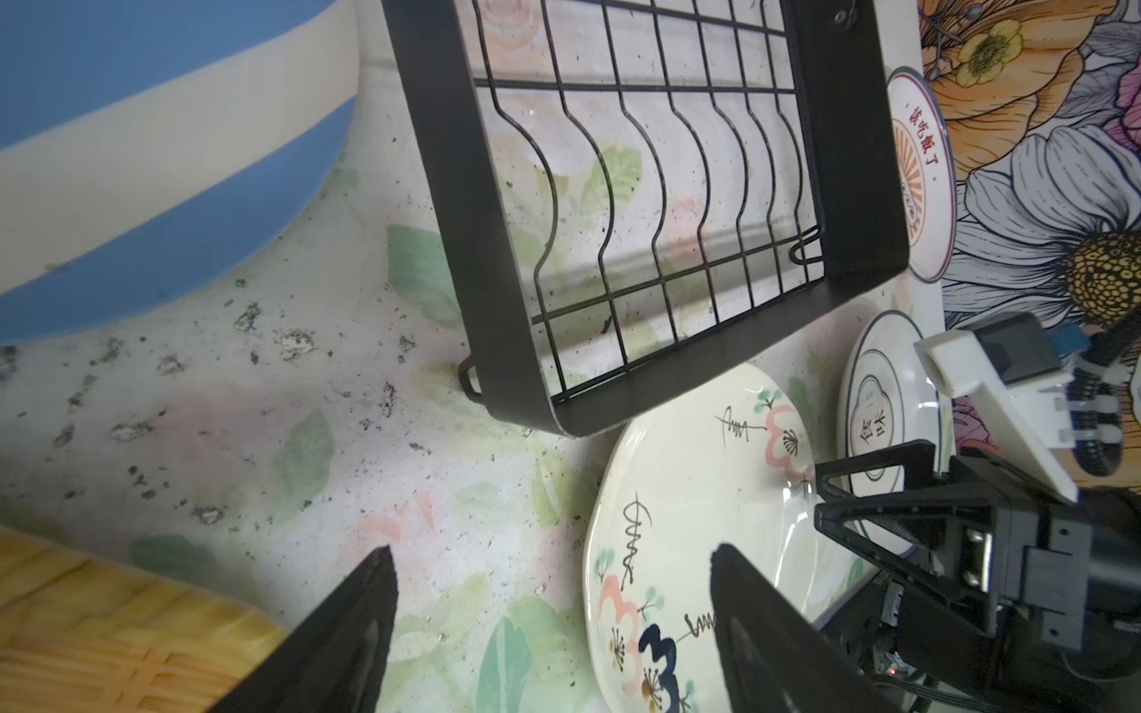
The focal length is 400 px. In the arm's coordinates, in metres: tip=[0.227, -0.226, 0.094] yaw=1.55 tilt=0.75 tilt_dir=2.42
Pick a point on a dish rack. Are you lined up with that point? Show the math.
Dish rack: at (675, 298)
Spot straight below the gripper: (446, 488)
Error right in the image ≈ 0.132 m
Error up in the image ≈ 0.087 m
Image right, in the arm's axes = (cos(yaw), sin(yaw)) = (cos(1.55), sin(1.55)) = (0.021, 1.000)
Image up, in the arm's axes = (-sin(yaw), cos(yaw)) = (-1.000, 0.021)
Move = error right × image right + error up × image up = 0.132 × (0.021, 1.000) + 0.087 × (-1.000, 0.021) = (-0.084, 0.134) m
New position = tip + move = (0.227, -0.226) + (-0.084, 0.134) = (0.143, -0.092) m
Distance to move = √((-0.084)² + 0.134²) = 0.158 m
Lined up (within 0.02 m)? 0.158 ≥ 0.02, so no
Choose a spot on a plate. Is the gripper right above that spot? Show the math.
Plate: at (711, 471)
Spot straight below the gripper: (446, 488)
Error right in the image ≈ 0.169 m
Error up in the image ≈ -0.012 m (measured in the arm's xy plane; from this camera angle, the point appears above the landing spot)
Image right, in the arm's axes = (cos(yaw), sin(yaw)) = (cos(1.55), sin(1.55)) = (0.021, 1.000)
Image up, in the arm's axes = (-sin(yaw), cos(yaw)) = (-1.000, 0.021)
Move = error right × image right + error up × image up = 0.169 × (0.021, 1.000) + (-0.012) × (-1.000, 0.021) = (0.016, 0.169) m
New position = tip + move = (0.227, -0.226) + (0.016, 0.169) = (0.243, -0.057) m
Distance to move = √(0.016² + 0.169²) = 0.170 m
Lined up (within 0.02 m)? 0.170 ≥ 0.02, so no
